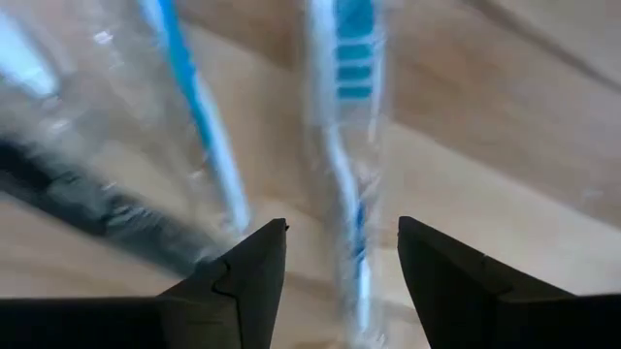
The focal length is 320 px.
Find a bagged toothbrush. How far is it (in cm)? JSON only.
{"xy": [343, 28], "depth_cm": 8.3}
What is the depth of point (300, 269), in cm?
14.9
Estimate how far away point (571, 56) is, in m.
0.095
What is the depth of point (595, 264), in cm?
14.8
